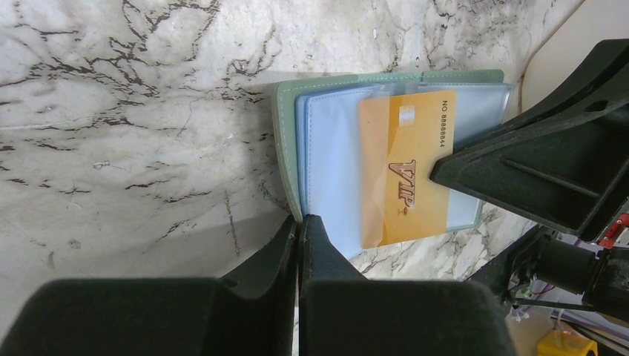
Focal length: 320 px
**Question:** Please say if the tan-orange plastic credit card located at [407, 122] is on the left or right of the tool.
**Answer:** right

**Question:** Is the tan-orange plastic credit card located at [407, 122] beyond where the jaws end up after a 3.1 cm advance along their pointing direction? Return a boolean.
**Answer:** true

